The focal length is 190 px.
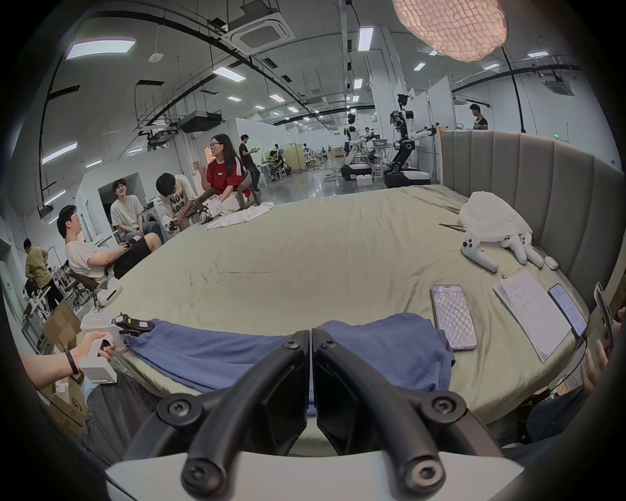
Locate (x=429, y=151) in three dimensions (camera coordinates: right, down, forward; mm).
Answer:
(2257, -1932, 2801)

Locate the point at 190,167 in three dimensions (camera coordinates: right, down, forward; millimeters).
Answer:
(-4963, -3388, 5925)

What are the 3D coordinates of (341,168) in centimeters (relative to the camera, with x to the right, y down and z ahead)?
(64.0, -188.7, 394.0)

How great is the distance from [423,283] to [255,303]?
378 mm

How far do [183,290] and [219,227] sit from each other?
24.49 inches

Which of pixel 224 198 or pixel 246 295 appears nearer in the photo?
pixel 246 295

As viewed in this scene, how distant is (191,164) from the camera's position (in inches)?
235.11

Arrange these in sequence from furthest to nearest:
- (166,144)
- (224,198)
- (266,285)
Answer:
(166,144) → (224,198) → (266,285)

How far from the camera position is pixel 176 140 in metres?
5.321

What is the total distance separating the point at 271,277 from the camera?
48.4 cm

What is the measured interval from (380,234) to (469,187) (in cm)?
63.0

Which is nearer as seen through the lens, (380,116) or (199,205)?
(199,205)

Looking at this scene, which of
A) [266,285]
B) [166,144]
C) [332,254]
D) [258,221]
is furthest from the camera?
[166,144]

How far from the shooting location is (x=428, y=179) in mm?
2217

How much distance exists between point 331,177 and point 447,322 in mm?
4975

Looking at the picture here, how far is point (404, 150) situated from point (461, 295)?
8.660 ft

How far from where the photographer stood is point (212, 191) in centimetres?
160.2

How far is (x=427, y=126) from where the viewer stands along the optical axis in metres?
2.465

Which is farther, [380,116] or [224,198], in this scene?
[380,116]

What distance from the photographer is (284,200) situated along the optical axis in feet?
12.203

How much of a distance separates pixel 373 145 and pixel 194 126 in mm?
6426

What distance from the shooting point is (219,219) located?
116.7 centimetres

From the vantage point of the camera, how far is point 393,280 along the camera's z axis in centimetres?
38.1
